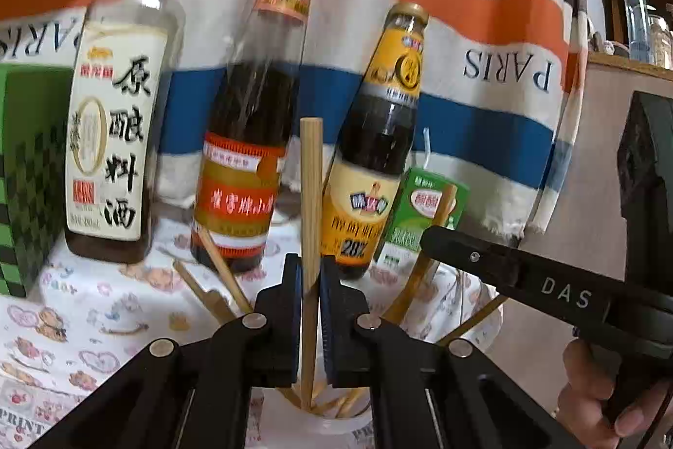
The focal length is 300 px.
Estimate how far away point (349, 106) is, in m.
0.238
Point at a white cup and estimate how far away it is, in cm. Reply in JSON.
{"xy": [308, 428], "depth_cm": 15.1}
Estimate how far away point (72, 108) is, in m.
0.138
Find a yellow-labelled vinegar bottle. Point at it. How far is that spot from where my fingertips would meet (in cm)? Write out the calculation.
Where the fingertips would meet: pixel (305, 263), depth ≈ 13.1 cm
Yellow-labelled vinegar bottle: pixel (378, 162), depth ≈ 22.6 cm
Forward = object depth − fingertip depth = 22.6 − 13.1 = 9.5 cm
Right of the fingertips ≈ 5.7 cm
Down from the fingertips ≈ -5.2 cm
Total distance = √(forward² + right² + down²) = √(9.5² + 5.7² + (-5.2)²) = 12.2 cm
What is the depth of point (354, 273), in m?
0.254
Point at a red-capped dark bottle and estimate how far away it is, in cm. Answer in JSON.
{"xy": [254, 133], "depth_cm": 19.4}
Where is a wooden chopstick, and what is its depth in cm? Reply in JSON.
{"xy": [310, 192], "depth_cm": 9.8}
